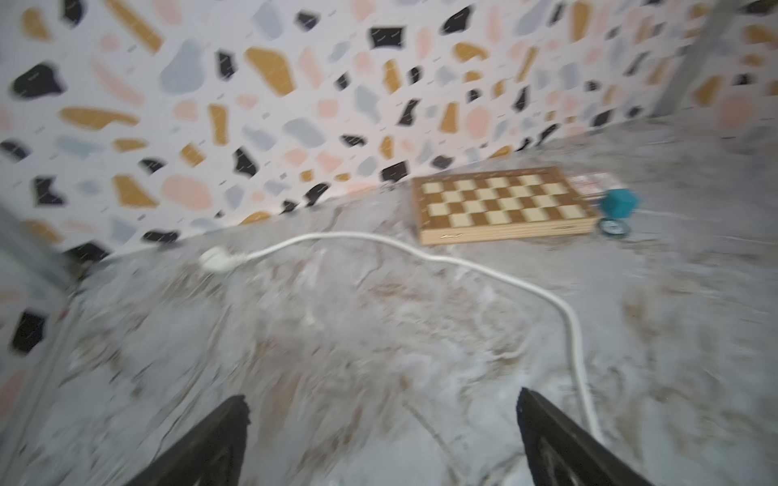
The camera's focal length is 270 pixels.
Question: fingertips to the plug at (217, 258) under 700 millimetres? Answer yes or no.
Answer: yes

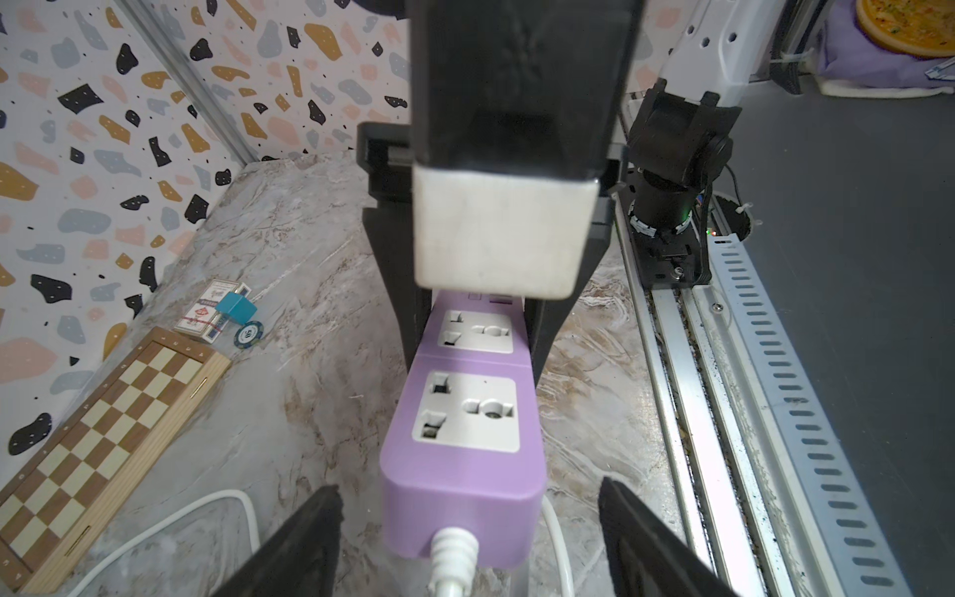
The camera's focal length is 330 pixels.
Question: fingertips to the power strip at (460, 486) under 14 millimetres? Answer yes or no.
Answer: no

